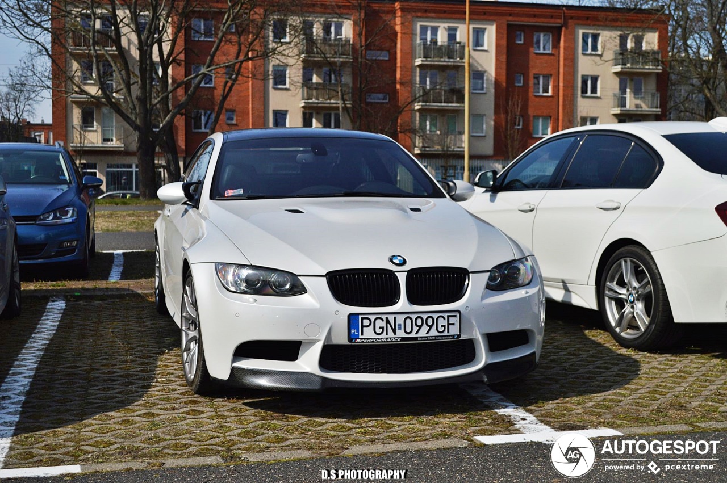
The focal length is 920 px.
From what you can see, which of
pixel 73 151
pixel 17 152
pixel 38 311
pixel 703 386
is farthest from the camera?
pixel 73 151

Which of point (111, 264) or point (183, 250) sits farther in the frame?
point (111, 264)

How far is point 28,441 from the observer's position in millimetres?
4180

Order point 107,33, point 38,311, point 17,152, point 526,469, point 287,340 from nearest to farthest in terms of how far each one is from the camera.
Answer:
point 526,469, point 287,340, point 38,311, point 17,152, point 107,33

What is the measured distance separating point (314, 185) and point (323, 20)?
5265cm

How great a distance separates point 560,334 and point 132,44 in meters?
53.9

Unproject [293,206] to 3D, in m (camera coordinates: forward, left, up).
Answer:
(5.46, 0.42, 0.21)

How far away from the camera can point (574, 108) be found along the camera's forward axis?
63.7m

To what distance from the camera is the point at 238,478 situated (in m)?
3.60

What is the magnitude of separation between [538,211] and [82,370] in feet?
12.2

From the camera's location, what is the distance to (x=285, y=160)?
6062mm

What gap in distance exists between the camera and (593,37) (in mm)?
64188

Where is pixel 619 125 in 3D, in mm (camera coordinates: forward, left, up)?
(6930, -1937, 881)

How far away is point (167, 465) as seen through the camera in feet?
12.4

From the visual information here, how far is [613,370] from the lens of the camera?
576 cm

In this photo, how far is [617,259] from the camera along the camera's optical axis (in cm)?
643

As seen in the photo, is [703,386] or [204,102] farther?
[204,102]

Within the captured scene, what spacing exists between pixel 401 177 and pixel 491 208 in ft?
6.96

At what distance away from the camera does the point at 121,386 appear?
531 cm

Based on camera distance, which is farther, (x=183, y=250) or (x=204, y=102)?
(x=204, y=102)

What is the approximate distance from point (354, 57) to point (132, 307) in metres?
53.5

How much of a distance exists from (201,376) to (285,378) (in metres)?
0.59

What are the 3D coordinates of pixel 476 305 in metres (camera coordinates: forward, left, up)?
(4.62, -0.57, -0.32)
